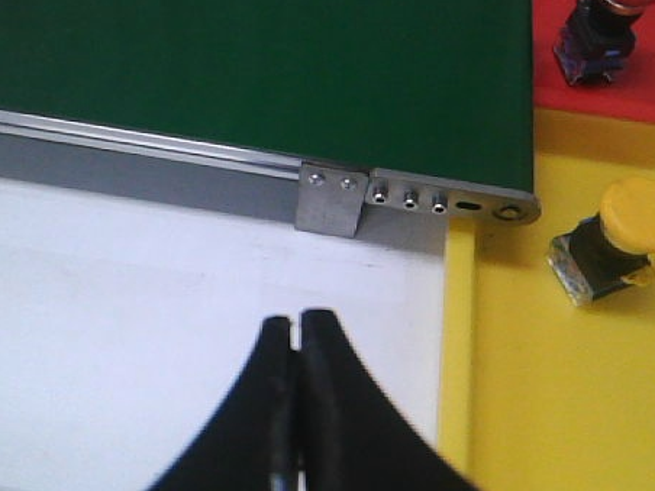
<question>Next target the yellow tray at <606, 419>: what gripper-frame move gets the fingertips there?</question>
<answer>Right by 147 mm; down by 163 mm; forward by 189 mm.</answer>
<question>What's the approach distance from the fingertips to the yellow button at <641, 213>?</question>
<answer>202 mm.</answer>
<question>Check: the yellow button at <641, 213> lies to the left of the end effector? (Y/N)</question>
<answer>N.</answer>
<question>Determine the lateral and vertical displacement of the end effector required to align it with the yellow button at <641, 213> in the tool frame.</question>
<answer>Right by 153 mm; down by 60 mm.</answer>
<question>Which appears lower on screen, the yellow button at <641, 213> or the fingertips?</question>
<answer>The fingertips.</answer>
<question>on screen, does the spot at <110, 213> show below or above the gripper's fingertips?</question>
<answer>Above.</answer>
